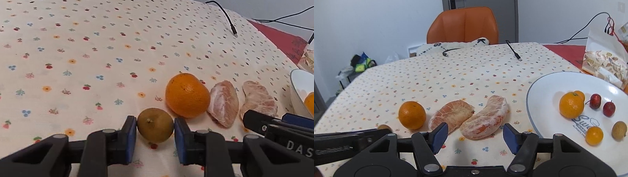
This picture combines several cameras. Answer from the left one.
Q: 1 centimeter wide hole, the small brown-yellow fruit at (x=155, y=126) pass or not
A: Nope
